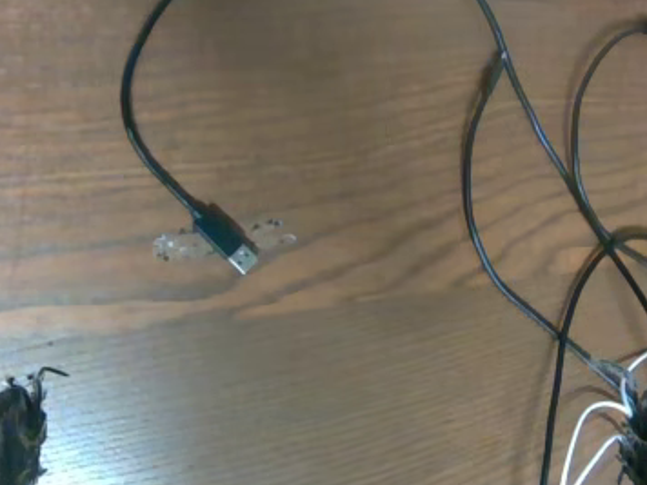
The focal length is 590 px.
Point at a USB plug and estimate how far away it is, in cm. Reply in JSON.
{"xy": [228, 238], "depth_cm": 33.3}
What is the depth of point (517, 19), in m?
0.408
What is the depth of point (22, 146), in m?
0.303
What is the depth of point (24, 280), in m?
0.304
